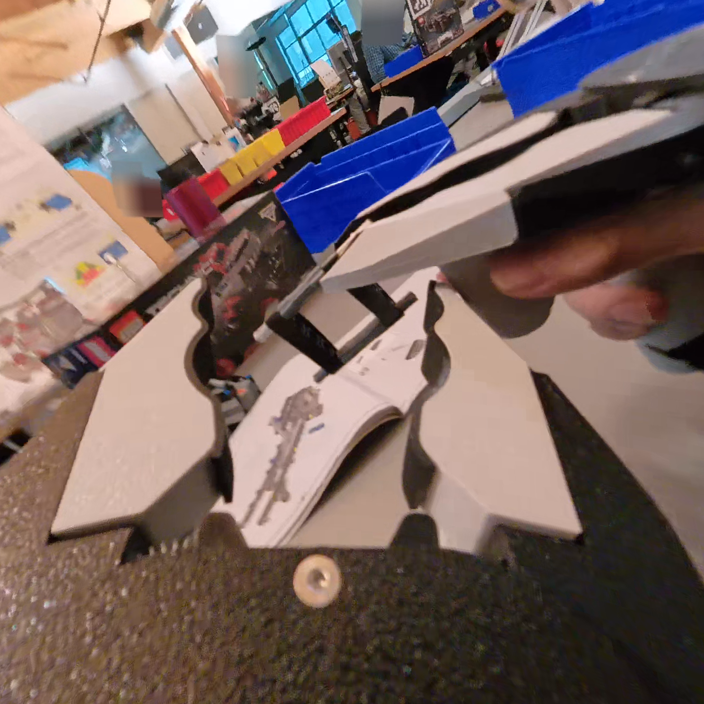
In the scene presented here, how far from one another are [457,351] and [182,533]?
0.238 ft

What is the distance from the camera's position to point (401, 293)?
0.412 metres

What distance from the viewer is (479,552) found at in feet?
0.231

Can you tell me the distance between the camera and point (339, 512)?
0.254 m

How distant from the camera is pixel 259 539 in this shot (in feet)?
0.861

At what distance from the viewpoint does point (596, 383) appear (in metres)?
0.241

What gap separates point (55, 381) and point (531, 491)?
50.6cm

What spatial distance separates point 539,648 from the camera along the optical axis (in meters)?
0.050

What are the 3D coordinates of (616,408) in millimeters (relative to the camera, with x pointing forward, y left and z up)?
(226, -143, -29)

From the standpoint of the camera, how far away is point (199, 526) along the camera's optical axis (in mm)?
70

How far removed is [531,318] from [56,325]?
20.22 inches

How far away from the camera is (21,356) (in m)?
0.412

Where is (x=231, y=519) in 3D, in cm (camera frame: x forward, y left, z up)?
(6.2, 2.0, -2.6)

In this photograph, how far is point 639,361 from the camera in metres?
0.239

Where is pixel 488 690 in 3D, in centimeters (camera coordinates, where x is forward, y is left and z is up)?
(4.6, -1.4, -3.6)

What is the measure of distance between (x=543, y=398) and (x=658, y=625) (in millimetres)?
41

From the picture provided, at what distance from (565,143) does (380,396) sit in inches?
8.46
